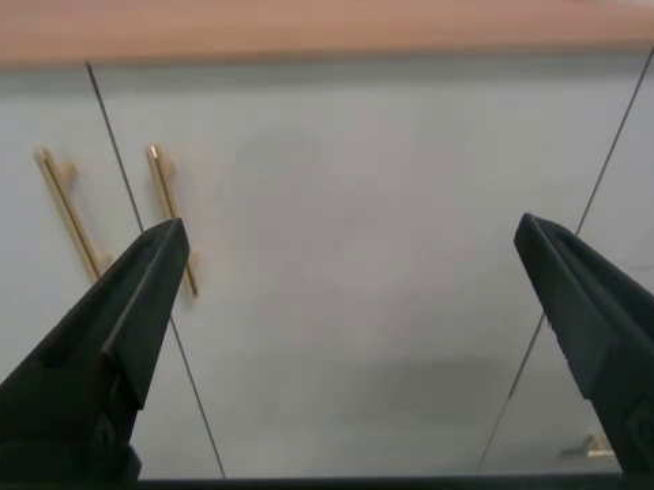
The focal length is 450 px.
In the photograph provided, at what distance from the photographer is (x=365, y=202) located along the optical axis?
0.38 metres

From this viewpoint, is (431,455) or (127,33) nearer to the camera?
(127,33)

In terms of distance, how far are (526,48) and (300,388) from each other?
438 mm

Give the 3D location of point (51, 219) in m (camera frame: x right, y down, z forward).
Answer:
(-0.237, -0.022, 0.375)

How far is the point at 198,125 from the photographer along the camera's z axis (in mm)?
327

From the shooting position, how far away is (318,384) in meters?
0.55

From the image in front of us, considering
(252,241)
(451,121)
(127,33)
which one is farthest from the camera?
(252,241)

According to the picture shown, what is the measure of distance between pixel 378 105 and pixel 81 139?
0.732 feet

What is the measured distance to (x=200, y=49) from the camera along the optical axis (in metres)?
0.29

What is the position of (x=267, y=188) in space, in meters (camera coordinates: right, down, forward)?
(-0.049, -0.046, 0.365)

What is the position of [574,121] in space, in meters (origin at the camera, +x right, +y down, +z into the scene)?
(0.188, -0.094, 0.340)

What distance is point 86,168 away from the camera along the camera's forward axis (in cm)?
34.5

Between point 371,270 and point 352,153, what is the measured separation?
128mm

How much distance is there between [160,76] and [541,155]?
0.29 meters

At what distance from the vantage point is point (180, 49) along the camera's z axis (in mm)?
285

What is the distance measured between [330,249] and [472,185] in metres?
0.14

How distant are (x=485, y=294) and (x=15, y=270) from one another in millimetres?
461

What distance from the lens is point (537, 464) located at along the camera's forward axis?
0.71 metres

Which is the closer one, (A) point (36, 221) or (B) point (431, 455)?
(A) point (36, 221)

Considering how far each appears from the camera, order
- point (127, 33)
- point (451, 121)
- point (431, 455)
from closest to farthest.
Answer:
1. point (127, 33)
2. point (451, 121)
3. point (431, 455)

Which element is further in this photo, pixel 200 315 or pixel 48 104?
pixel 200 315

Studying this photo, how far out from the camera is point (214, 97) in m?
0.31

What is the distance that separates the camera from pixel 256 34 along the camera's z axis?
28.1cm
